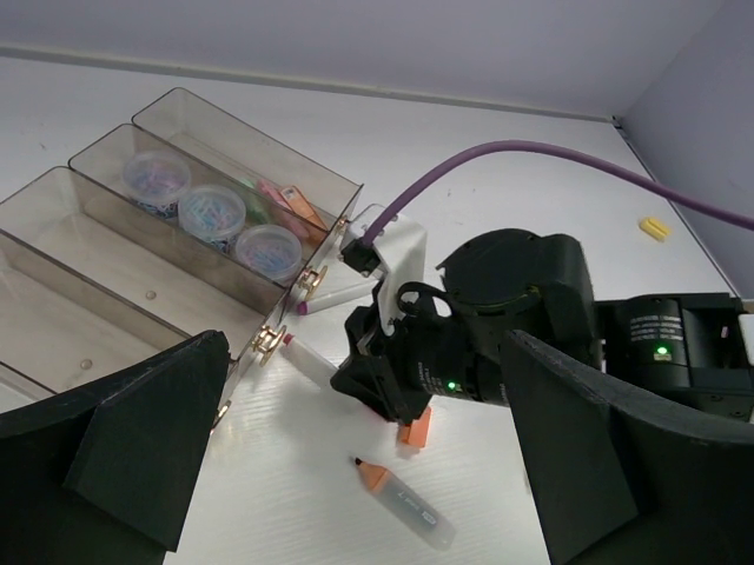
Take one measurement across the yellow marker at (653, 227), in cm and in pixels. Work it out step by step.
Physical span: about 4.8 cm
Opposite edges: (642, 220), (667, 236)
Span in pixels = sqrt((667 - 642)^2 + (236 - 220)^2) = 30 px
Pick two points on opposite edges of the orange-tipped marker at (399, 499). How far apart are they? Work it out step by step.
Physical span: about 10.5 cm
Opposite edges: (355, 461), (450, 543)
Span in pixels = sqrt((450 - 355)^2 + (543 - 461)^2) = 125 px
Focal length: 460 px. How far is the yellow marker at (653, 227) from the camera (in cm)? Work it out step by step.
Distance from the camera = focal length * physical span / span in pixels = 460 * 4.8 / 30 = 73.6 cm
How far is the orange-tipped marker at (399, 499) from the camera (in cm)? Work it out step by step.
Distance from the camera = focal length * physical span / span in pixels = 460 * 10.5 / 125 = 38.6 cm
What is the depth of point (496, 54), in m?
0.734
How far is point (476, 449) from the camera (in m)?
0.440
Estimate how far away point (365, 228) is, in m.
0.294
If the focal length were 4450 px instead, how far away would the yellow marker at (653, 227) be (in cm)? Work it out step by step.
Distance from the camera = focal length * physical span / span in pixels = 4450 * 4.8 / 30 = 712.0 cm
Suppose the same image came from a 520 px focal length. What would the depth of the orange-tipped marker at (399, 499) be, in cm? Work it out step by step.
Distance from the camera = focal length * physical span / span in pixels = 520 * 10.5 / 125 = 43.7 cm
